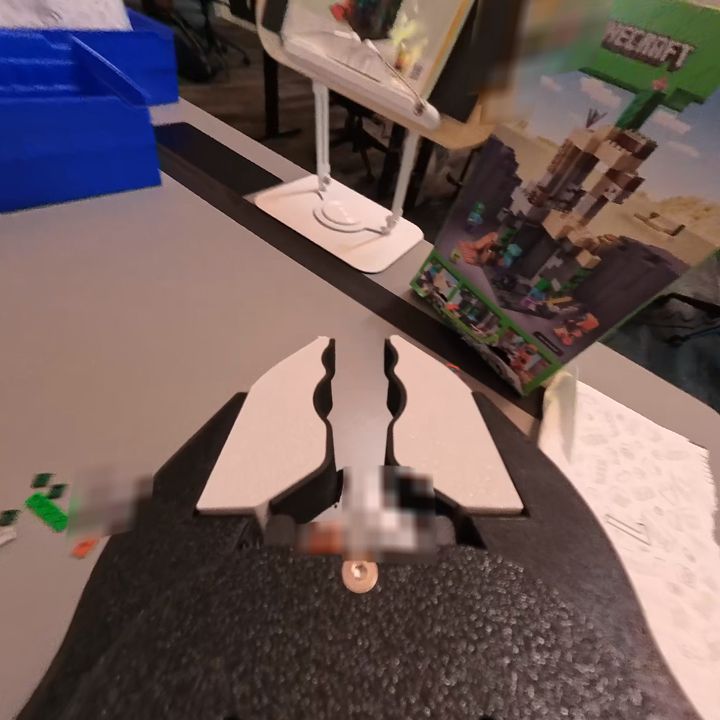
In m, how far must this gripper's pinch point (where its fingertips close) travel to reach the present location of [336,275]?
0.262

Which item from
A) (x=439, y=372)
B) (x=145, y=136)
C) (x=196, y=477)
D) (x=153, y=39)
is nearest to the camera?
(x=196, y=477)

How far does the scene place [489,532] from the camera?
0.059 metres

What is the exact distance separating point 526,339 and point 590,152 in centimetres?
15.3

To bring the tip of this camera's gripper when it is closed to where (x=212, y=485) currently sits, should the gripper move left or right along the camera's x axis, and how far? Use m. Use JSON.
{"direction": "left", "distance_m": 0.033}

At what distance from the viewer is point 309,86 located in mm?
3195

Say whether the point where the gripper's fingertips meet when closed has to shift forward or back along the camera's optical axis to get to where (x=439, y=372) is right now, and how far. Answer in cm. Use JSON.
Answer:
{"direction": "back", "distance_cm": 4.1}

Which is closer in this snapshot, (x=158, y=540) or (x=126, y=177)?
(x=158, y=540)

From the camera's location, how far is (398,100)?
0.292 meters

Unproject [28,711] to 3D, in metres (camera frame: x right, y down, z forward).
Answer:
(-0.043, 0.046, 0.040)

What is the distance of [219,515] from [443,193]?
2.616 m

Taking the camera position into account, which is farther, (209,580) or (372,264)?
(372,264)

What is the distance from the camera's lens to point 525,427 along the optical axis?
306mm

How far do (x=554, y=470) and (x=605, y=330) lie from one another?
239 millimetres

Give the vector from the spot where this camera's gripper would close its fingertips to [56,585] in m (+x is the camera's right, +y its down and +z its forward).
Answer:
(-0.175, 0.138, 0.030)

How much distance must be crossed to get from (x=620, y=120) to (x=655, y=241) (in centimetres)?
8.4

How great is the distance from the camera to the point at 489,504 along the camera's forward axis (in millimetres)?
63

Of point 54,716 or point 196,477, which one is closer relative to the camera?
point 54,716

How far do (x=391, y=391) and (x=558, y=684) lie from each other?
7.4 cm

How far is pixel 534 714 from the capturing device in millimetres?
37

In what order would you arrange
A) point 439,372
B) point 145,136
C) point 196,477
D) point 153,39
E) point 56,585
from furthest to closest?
point 153,39 > point 145,136 > point 56,585 > point 439,372 > point 196,477

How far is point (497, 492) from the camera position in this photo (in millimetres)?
66

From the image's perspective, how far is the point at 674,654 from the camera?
0.210 meters

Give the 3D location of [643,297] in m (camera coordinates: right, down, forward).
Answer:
(0.208, -0.046, 0.221)

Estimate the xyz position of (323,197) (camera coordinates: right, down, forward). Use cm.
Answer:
(-5.8, -25.7, 47.8)

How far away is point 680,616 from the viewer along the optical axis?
0.230 m

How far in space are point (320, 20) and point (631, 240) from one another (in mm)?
374
